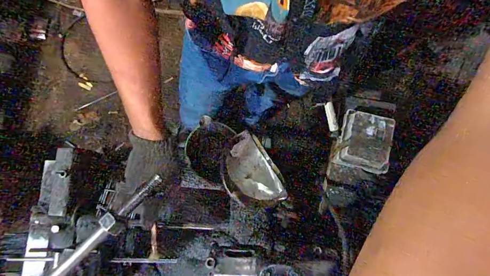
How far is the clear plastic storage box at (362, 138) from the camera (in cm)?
66.1
